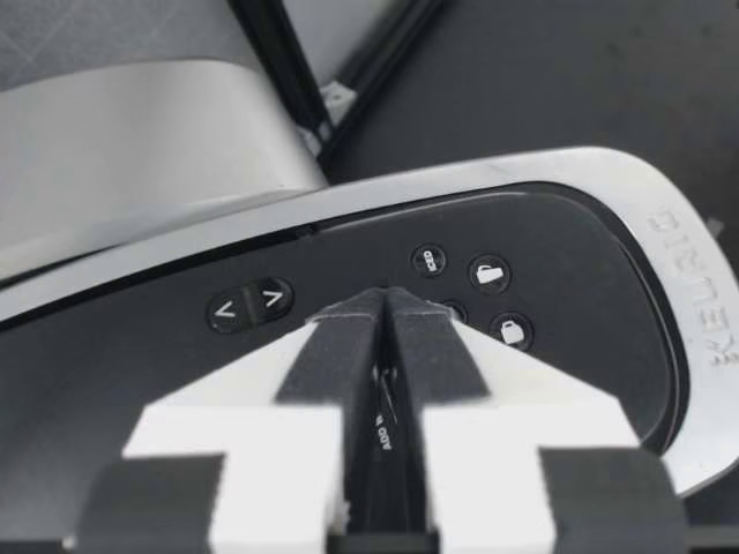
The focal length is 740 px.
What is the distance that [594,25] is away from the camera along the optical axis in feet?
1.723

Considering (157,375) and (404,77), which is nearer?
(157,375)

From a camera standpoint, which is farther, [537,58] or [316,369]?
[537,58]

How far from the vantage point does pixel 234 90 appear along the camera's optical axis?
228 millimetres

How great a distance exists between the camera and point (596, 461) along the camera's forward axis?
6.0 centimetres

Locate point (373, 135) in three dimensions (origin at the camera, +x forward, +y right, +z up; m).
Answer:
(0.532, -0.014, 0.099)

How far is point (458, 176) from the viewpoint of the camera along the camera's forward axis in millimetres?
194

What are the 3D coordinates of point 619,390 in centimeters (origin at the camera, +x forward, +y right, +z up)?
(17.7, 5.4, -2.9)

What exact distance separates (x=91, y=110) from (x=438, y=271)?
0.115 metres

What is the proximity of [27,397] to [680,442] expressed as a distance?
6.25 inches

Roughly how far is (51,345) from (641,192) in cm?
15.7

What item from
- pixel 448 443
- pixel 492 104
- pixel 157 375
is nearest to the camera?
pixel 448 443

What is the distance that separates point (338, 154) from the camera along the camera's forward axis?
53.1 centimetres

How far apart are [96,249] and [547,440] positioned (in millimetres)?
160

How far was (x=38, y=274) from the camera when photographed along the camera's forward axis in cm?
19.3

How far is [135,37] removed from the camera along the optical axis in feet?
1.098

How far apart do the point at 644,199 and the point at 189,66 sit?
0.461 ft

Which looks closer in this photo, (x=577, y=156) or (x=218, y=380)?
(x=218, y=380)

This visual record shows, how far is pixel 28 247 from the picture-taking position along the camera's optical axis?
0.194 metres

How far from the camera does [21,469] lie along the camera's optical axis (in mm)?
175

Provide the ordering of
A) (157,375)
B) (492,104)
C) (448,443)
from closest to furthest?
(448,443)
(157,375)
(492,104)

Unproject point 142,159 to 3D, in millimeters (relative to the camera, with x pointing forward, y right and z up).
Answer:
(209, -71, 32)

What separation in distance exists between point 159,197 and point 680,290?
141mm
